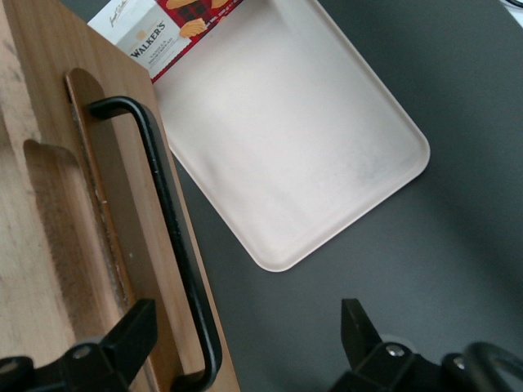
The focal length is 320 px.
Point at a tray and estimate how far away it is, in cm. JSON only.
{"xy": [283, 126], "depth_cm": 41.6}
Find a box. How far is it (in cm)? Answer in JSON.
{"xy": [155, 30], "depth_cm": 35.7}
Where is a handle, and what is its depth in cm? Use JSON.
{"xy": [108, 108], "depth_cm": 17.2}
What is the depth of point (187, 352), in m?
0.202
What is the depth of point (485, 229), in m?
0.390
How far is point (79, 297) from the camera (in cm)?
13.9
